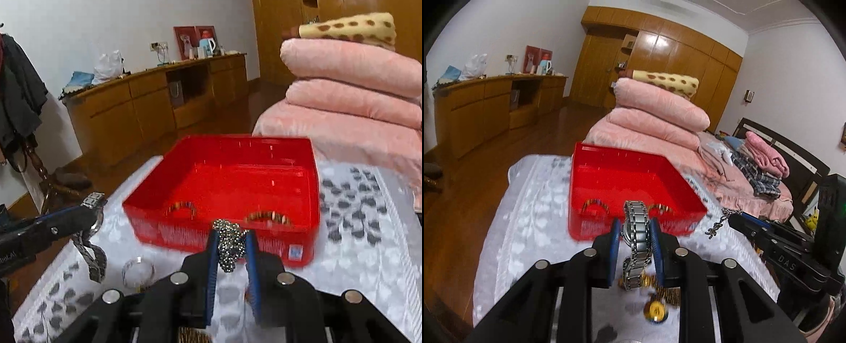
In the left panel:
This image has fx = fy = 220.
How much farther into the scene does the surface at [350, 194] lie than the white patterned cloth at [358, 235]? About 0.072 m further away.
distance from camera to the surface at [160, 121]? Its depth is about 1.864 m.
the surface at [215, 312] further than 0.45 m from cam No.
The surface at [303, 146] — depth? Estimated at 0.377 m.
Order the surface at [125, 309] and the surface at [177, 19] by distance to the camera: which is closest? The surface at [125, 309] is nearer the lens.
